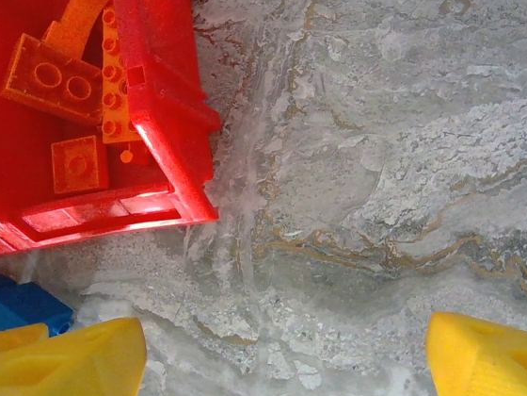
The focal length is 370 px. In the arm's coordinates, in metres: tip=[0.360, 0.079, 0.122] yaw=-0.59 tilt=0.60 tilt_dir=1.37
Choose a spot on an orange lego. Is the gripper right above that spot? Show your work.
Orange lego: pixel (78, 158)
Where the gripper would land: (336, 282)
Offset right in the picture ≈ -0.149 m
Offset up in the picture ≈ 0.073 m
Picture right, in the arm's axes = (cos(yaw), sin(yaw)) = (cos(-0.59), sin(-0.59)) = (0.831, -0.556)
Picture up, in the arm's axes = (-sin(yaw), cos(yaw)) = (0.556, 0.831)
Move = offset right × picture right + offset up × picture up = -0.149 × (0.831, -0.556) + 0.073 × (0.556, 0.831) = (-0.083, 0.144) m
New position = tip + move = (0.360, 0.079) + (-0.083, 0.144) = (0.277, 0.223) m
Length of the move = √((-0.083)² + 0.144²) = 0.166 m
Lined up (within 0.02 m)? 0.166 ≥ 0.02, so no
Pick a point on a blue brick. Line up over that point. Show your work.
Blue brick: pixel (11, 306)
Where the gripper would land: (336, 282)
Offset right in the picture ≈ -0.185 m
Offset up in the picture ≈ -0.013 m
Picture right, in the arm's axes = (cos(yaw), sin(yaw)) = (cos(-0.59), sin(-0.59)) = (0.831, -0.556)
Picture up, in the arm's axes = (-sin(yaw), cos(yaw)) = (0.556, 0.831)
Move = offset right × picture right + offset up × picture up = -0.185 × (0.831, -0.556) + (-0.013) × (0.556, 0.831) = (-0.161, 0.092) m
New position = tip + move = (0.360, 0.079) + (-0.161, 0.092) = (0.199, 0.171) m
Length of the move = √((-0.161)² + 0.092²) = 0.185 m
Already lined up (within 0.02 m)? 0.185 ≥ 0.02, so no
